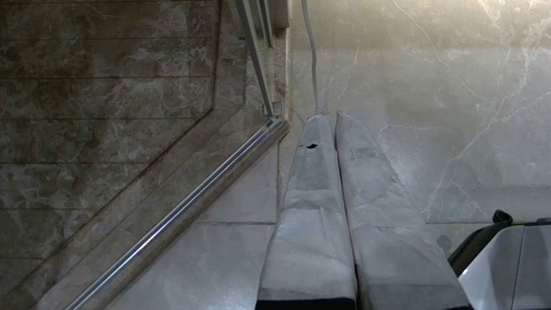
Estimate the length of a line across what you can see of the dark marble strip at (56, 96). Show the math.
Real size ≈ 7.3 cm
Edge pixels: (56, 79), (57, 119)
Size in the image = √((57 − 56)² + (119 − 79)²) = 40 px
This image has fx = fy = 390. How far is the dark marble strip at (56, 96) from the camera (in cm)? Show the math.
Depth = focal length × real size ÷ size in the image = 390 × 7.3 ÷ 40 = 71.2 cm
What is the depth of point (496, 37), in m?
0.731
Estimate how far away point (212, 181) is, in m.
0.631
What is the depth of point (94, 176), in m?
0.640
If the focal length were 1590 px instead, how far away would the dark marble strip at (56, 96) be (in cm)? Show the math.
Depth = focal length × real size ÷ size in the image = 1590 × 7.3 ÷ 40 = 290.2 cm
